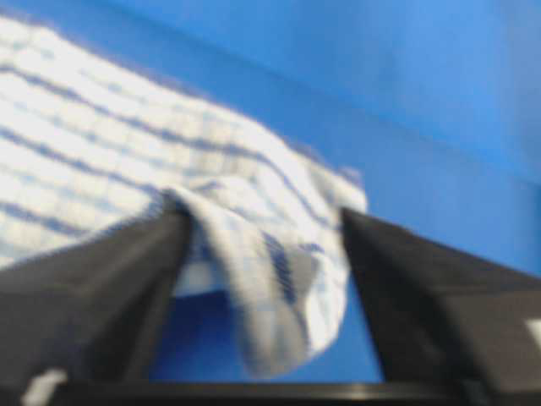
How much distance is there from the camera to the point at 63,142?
198 millimetres

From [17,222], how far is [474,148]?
0.784ft

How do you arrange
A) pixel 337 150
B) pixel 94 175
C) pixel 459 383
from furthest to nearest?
pixel 337 150, pixel 94 175, pixel 459 383

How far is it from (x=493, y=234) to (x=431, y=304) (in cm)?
20.1

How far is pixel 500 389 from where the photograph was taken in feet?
0.273

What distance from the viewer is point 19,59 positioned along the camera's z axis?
0.207 m

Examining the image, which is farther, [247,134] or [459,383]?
[247,134]

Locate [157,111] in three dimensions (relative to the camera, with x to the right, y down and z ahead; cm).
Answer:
(-4.3, -3.8, 22.1)

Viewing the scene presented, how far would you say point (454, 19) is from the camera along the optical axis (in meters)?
0.361

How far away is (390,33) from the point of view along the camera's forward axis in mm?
323

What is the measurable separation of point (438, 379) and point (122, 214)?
132 millimetres

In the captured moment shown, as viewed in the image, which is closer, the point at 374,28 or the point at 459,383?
the point at 459,383

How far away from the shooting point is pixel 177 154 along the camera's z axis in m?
0.214

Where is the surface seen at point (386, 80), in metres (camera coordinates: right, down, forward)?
(0.071, -0.069, 0.300)

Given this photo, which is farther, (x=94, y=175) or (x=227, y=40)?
(x=227, y=40)

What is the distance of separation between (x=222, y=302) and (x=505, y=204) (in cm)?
17.7

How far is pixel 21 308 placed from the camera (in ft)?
0.297

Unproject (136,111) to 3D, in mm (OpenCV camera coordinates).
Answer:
(-51, -38, 217)

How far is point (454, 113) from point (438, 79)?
0.026 metres

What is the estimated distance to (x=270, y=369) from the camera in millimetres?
168

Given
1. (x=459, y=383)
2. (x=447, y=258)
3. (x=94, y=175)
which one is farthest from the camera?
(x=94, y=175)

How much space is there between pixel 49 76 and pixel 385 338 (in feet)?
0.531

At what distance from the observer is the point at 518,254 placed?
27.3 centimetres
